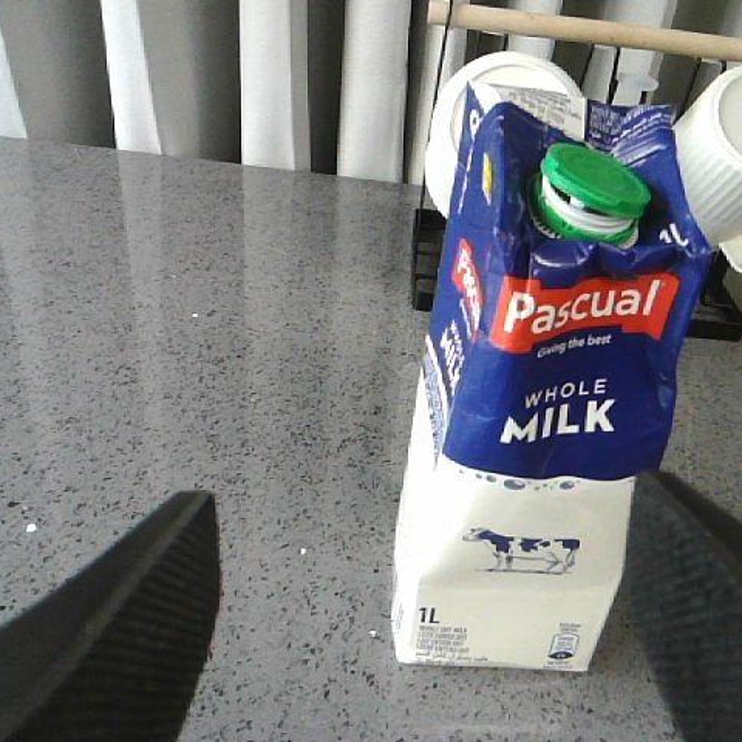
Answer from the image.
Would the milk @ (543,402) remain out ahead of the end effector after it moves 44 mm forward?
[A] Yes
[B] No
A

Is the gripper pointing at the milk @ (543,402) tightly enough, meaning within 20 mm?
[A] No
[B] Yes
A

